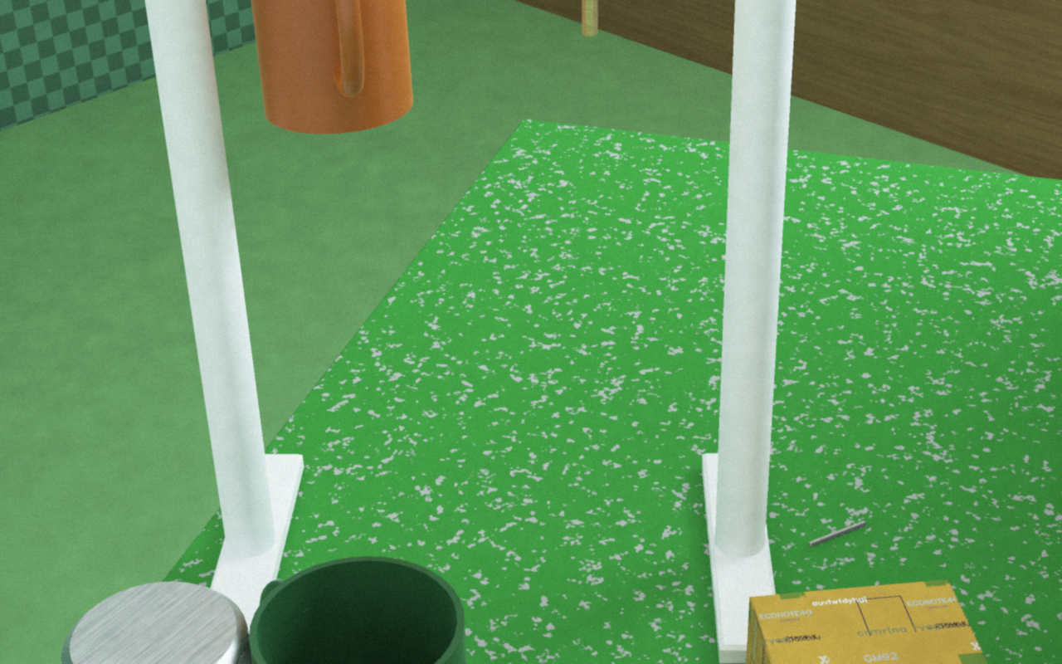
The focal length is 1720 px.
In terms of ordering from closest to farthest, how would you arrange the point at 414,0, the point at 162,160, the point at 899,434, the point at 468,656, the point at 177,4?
the point at 177,4 < the point at 468,656 < the point at 899,434 < the point at 162,160 < the point at 414,0

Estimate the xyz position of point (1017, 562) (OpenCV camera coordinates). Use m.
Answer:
(0.250, 0.118, 0.886)

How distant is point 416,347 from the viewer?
1079mm

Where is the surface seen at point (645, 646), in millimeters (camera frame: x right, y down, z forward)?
(56, 153, 839)

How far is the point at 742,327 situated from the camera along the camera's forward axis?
806mm

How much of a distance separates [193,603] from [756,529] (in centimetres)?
30.0

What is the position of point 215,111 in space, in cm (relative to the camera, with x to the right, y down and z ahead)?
(-14.0, -9.8, 76.5)

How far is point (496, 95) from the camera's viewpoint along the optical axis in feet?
11.70

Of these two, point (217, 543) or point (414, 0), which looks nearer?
point (217, 543)

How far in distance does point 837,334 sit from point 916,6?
2.29m

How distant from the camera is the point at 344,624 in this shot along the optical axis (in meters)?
0.74

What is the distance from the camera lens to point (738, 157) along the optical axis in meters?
0.76

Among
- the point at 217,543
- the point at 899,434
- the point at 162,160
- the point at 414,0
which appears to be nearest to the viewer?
the point at 217,543

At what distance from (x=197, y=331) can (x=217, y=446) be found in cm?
6.6

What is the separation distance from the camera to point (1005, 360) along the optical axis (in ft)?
3.44

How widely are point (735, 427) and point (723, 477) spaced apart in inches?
1.32

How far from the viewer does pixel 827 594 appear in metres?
0.79

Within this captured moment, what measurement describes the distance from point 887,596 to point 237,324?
329 mm

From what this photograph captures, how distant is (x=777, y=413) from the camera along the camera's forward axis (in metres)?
1.01

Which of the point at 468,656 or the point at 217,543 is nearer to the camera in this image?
the point at 468,656

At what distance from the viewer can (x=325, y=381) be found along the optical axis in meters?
1.05

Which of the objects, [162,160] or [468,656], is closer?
[468,656]

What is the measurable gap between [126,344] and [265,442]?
1.257ft
